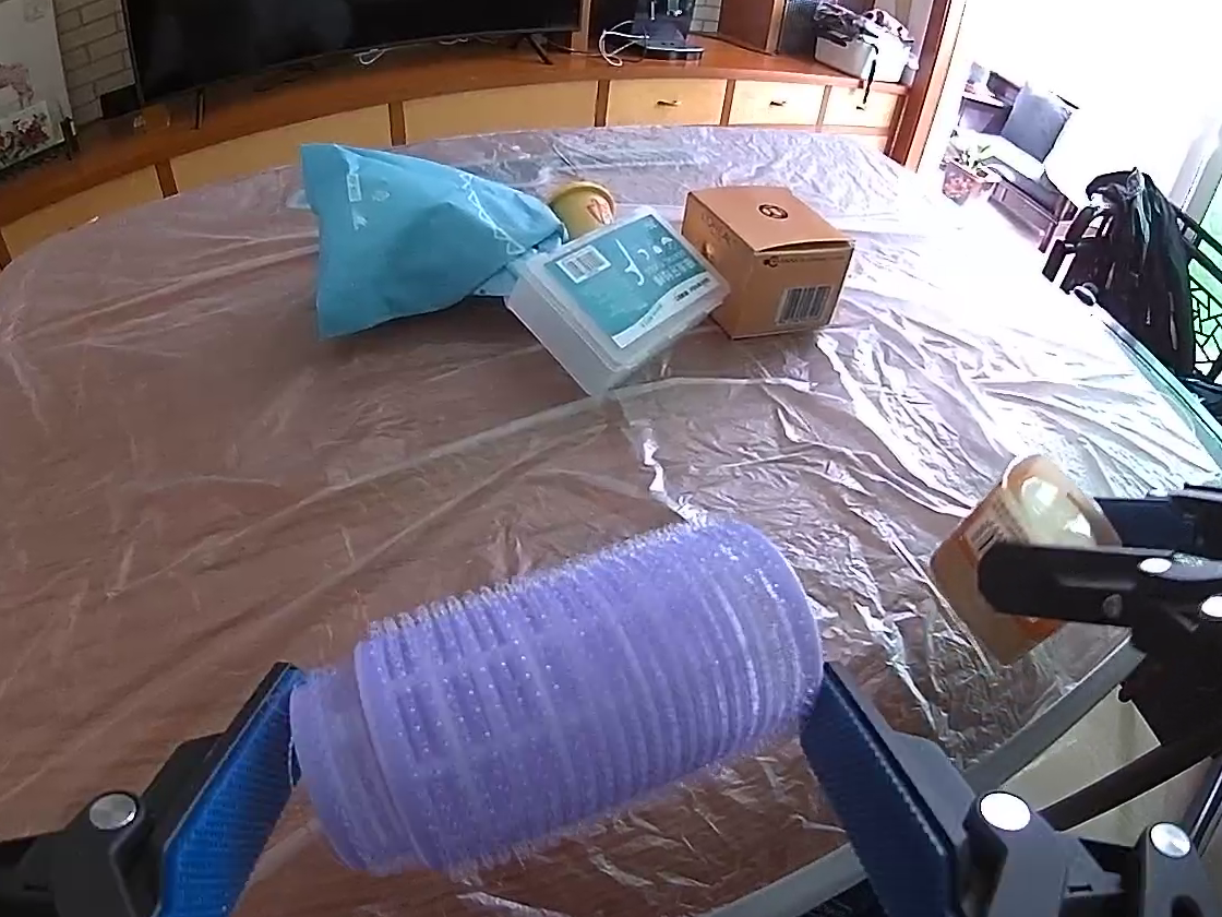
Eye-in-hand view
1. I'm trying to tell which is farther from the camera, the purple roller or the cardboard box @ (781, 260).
the cardboard box
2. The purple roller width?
3.8 centimeters
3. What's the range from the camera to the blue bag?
24.5 centimeters
